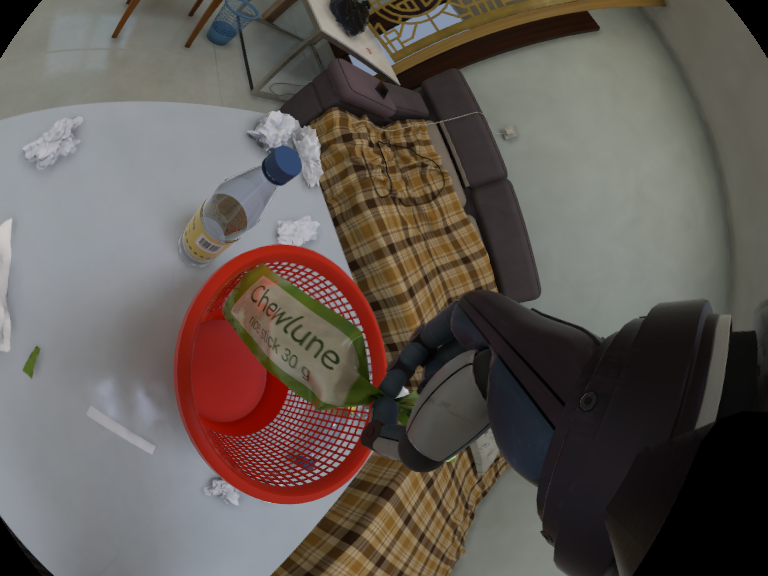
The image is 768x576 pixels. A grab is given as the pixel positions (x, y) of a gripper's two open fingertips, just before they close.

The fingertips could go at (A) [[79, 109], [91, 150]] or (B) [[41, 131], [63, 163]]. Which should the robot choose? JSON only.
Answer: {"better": "B", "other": "misses"}

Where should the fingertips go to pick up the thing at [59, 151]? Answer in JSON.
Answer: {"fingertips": [[48, 124], [62, 166]]}

